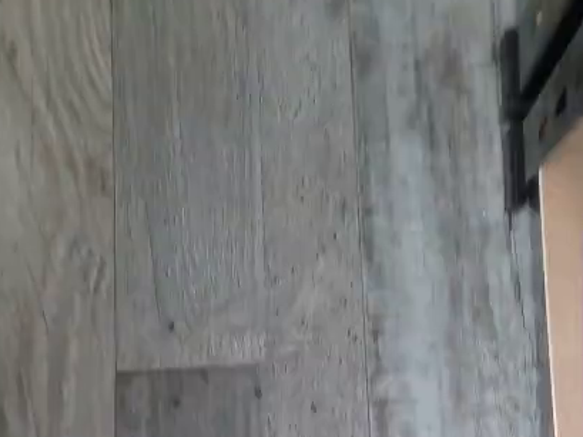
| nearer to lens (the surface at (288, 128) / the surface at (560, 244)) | the surface at (560, 244) |
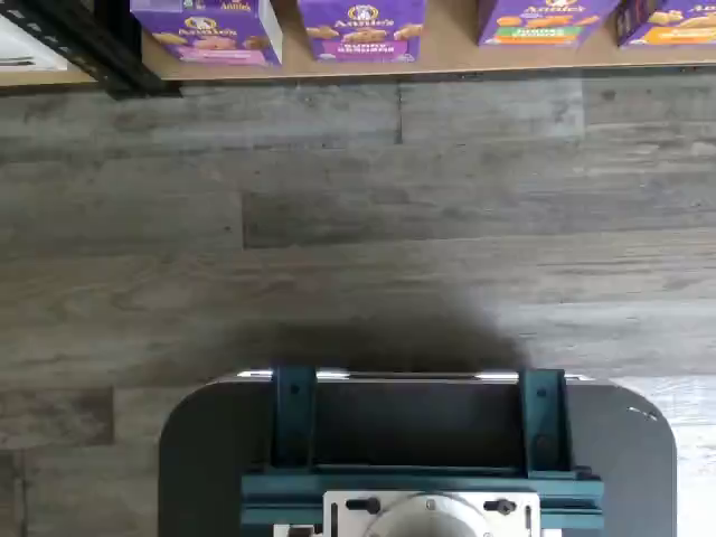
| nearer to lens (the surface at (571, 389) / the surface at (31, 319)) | the surface at (571, 389) |
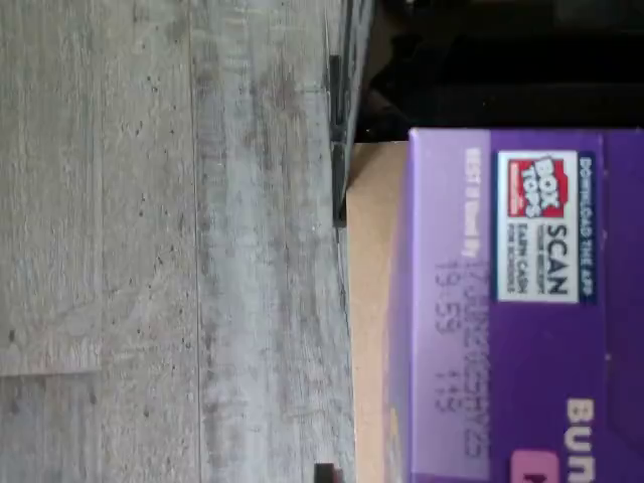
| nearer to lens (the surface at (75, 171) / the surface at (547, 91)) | the surface at (547, 91) |
